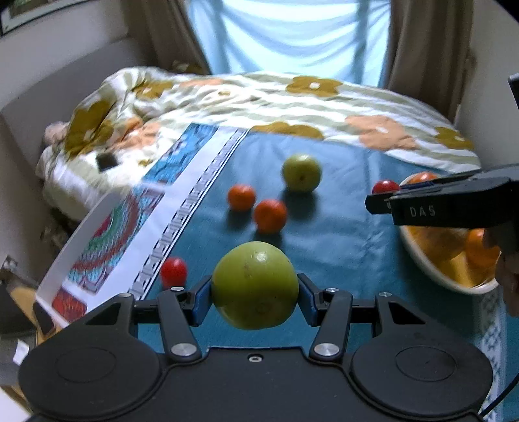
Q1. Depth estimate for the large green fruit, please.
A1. about 0.11 m

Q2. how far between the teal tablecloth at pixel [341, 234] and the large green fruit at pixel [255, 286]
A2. about 0.20 m

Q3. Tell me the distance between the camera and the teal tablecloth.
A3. about 0.28 m

